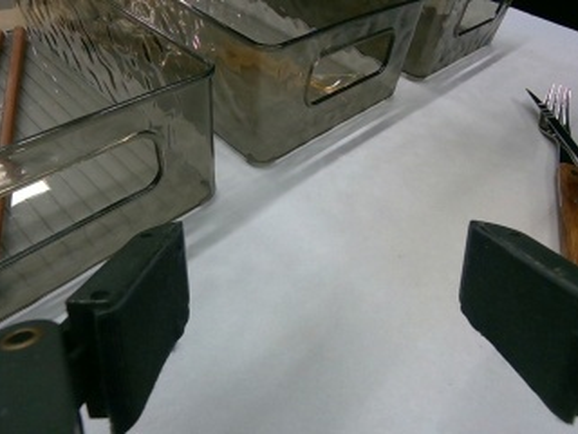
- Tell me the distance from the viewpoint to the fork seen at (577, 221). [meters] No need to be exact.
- ~0.22 meters
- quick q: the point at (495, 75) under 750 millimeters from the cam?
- yes
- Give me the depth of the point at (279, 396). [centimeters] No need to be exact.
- ~15 centimeters
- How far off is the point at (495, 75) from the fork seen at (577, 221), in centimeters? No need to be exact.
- ~20 centimeters
